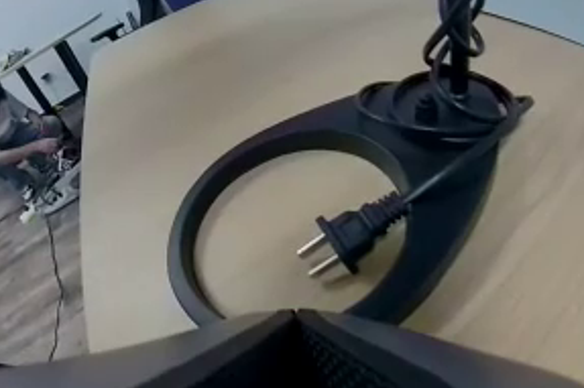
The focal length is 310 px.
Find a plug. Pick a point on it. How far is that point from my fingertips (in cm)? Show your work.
Where the fingertips would meet: pixel (282, 311), depth ≈ 10.7 cm
Plug: pixel (353, 234), depth ≈ 13.5 cm
Ahead = object depth - fingertip depth = 13.5 - 10.7 = 2.8 cm
Right of the fingertips ≈ 3.0 cm
Down from the fingertips ≈ -2.2 cm
Total distance = √(ahead² + right² + down²) = √(2.8² + 3.0² + (-2.2)²) = 4.7 cm
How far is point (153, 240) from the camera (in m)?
0.183
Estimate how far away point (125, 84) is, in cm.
42.0
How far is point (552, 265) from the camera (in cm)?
11.6
